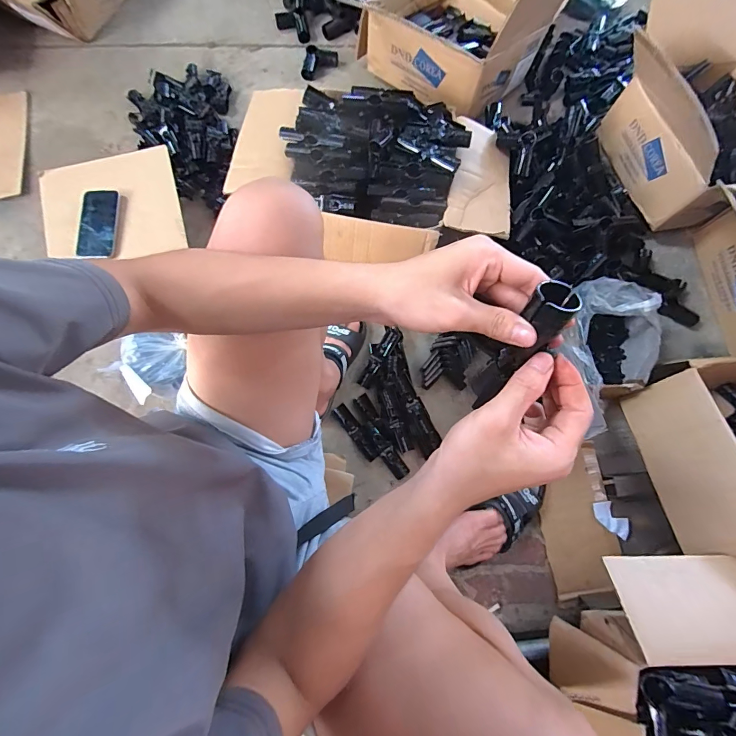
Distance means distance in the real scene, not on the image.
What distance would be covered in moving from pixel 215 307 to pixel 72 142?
969 millimetres

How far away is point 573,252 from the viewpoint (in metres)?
0.780

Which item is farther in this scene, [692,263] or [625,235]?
[692,263]

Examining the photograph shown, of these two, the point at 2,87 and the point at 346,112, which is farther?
the point at 2,87

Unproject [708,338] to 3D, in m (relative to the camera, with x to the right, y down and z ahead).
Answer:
(0.755, -0.065, 0.839)

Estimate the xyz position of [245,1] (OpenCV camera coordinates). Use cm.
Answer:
(-33.1, -99.0, 102.1)

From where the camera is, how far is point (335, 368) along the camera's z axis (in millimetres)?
697

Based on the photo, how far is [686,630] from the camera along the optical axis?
0.517 metres

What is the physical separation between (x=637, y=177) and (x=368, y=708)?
1.084 metres

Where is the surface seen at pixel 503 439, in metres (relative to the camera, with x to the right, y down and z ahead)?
(0.094, 0.050, 0.261)

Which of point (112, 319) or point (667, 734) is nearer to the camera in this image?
point (112, 319)

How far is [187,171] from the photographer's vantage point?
2.886ft

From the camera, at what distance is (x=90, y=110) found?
946mm

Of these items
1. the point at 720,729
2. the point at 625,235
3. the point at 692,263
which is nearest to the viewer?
the point at 720,729

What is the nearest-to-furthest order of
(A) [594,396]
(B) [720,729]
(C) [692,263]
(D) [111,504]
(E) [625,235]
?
(D) [111,504] < (B) [720,729] < (A) [594,396] < (E) [625,235] < (C) [692,263]

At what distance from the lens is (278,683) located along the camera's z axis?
0.298 meters

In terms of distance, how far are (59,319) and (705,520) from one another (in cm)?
91.1

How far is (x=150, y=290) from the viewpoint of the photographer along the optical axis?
323 mm

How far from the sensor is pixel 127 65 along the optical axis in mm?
986

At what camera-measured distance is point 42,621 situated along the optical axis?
7.79 inches

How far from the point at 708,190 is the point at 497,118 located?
464mm

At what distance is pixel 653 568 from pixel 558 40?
1.217 m

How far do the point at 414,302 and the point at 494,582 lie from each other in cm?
67.4
